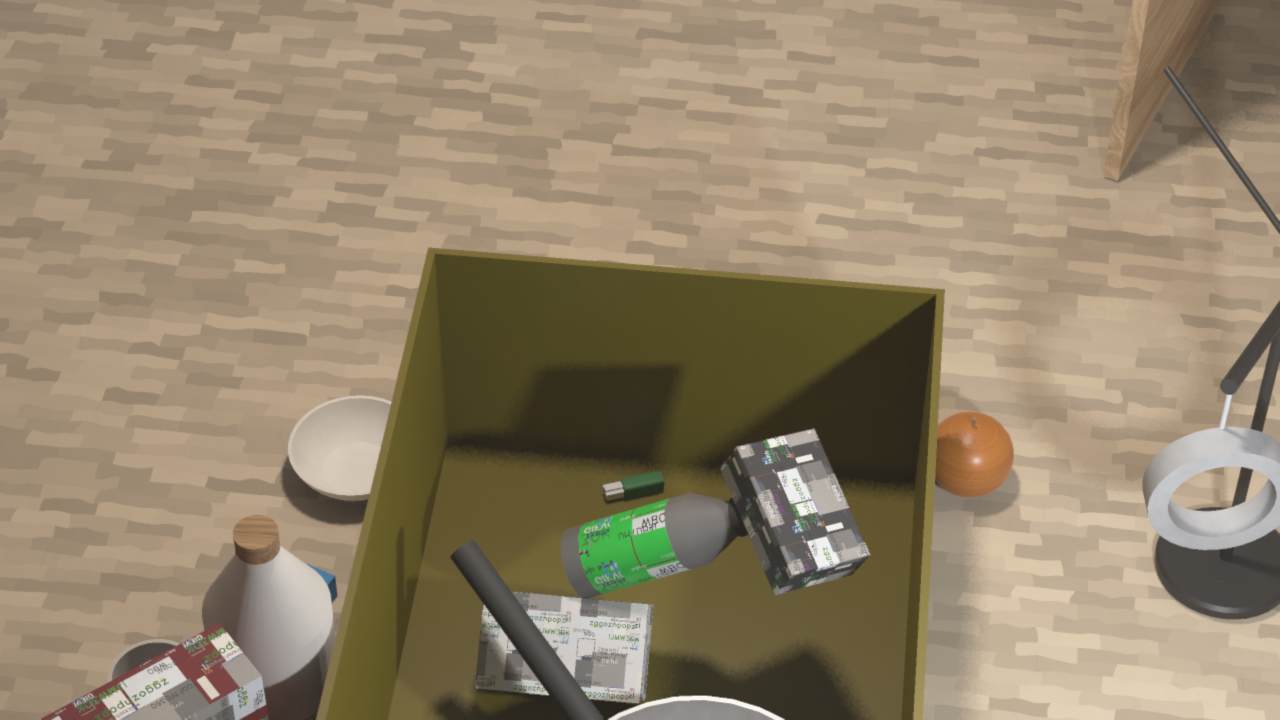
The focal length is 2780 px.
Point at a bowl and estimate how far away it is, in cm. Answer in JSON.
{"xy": [340, 446], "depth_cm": 230.5}
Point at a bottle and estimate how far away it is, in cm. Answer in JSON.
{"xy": [275, 618], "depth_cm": 185.9}
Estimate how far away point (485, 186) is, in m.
2.530
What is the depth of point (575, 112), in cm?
260.1
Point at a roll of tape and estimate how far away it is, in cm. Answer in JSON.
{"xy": [1202, 458], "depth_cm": 192.5}
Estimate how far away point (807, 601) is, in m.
2.194
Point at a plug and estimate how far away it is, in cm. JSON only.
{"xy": [635, 486], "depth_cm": 225.8}
